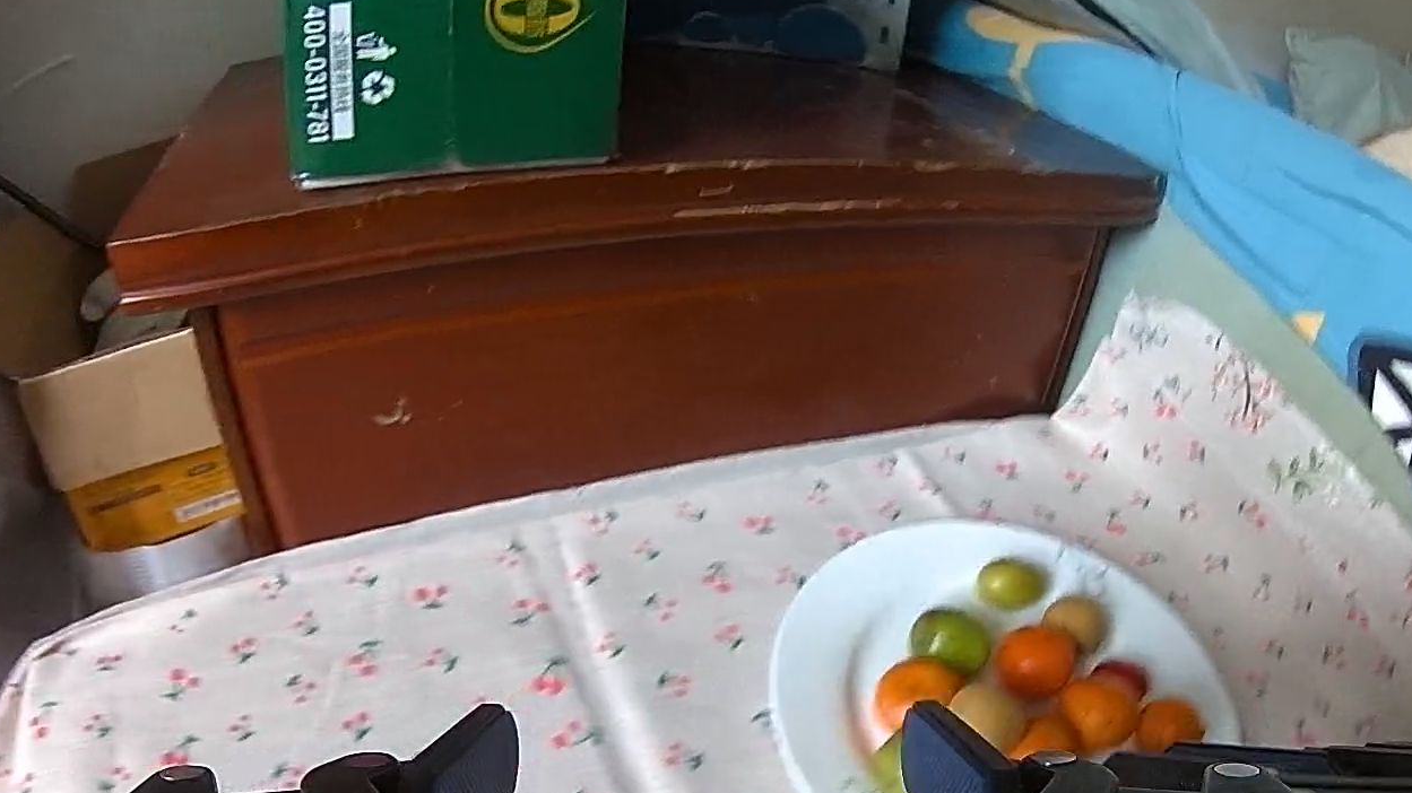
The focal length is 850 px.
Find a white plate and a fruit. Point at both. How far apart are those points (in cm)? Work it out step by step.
White plate: pixel (840, 634), depth ≈ 34.1 cm
Fruit: pixel (947, 634), depth ≈ 31.8 cm
Gap in the image plane ≈ 3.9 cm
Depth gap = 34.1 - 31.8 = 2.3 cm
Total distance = sqrt(gap in the image plane^2 + depth gap^2) = sqrt(3.9^2 + 2.3^2) = 4.5 cm
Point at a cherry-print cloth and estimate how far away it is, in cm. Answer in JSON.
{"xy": [621, 619], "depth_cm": 34.6}
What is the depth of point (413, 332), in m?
0.302
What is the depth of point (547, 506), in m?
0.383
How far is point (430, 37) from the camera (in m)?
0.228
